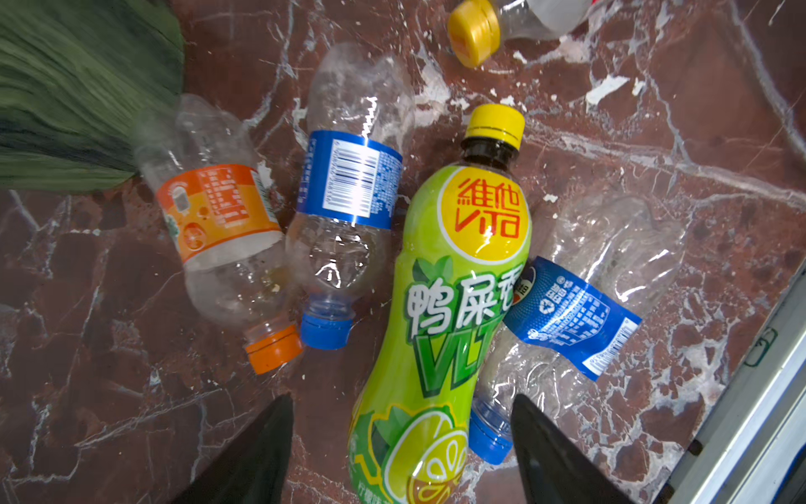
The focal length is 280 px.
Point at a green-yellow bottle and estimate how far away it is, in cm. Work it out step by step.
Pixel: (454, 305)
Opposite edges: (393, 293), (499, 322)
Size in the image = √((499 - 393)² + (322 - 293)²) = 110 px
Actual size ≈ 5.5 cm
Distance = focal length · actual size / size in the image = 280 · 5.5 / 110 = 14.0 cm
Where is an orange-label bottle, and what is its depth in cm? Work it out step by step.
Pixel: (218, 213)
Opposite edges: (204, 168), (227, 241)
Size in the image = √((227 - 204)² + (241 - 168)²) = 77 px
Actual size ≈ 4.1 cm
Distance = focal length · actual size / size in the image = 280 · 4.1 / 77 = 14.9 cm
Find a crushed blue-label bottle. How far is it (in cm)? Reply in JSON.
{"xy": [577, 283], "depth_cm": 13.8}
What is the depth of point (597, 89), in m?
0.185
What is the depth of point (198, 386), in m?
0.219
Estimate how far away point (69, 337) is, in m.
0.232
